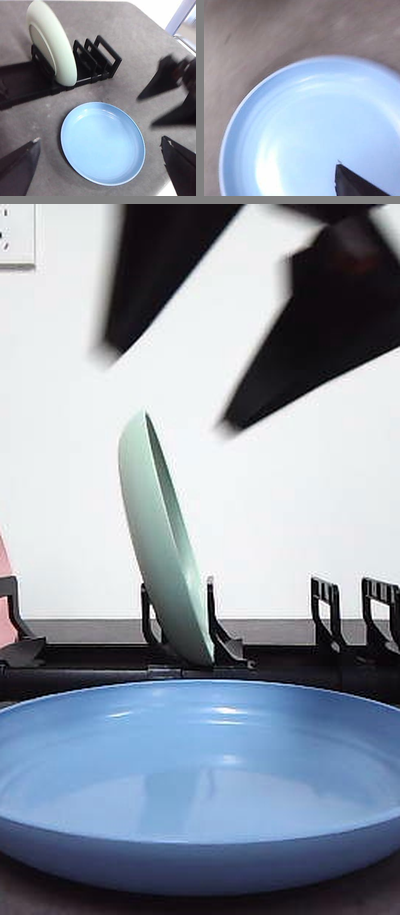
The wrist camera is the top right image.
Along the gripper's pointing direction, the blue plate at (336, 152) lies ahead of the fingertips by 12.7 centimetres.
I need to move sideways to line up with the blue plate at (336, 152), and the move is 7.1 centimetres to the right.
